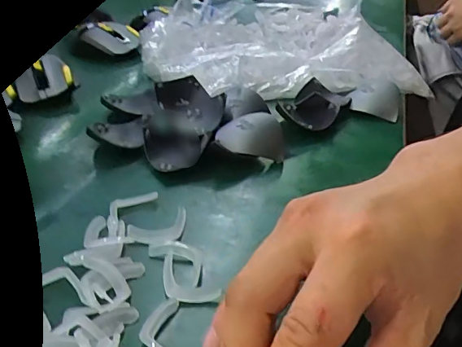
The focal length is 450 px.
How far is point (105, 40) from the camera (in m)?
0.62
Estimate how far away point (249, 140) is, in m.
0.39
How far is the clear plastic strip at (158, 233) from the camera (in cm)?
31.4
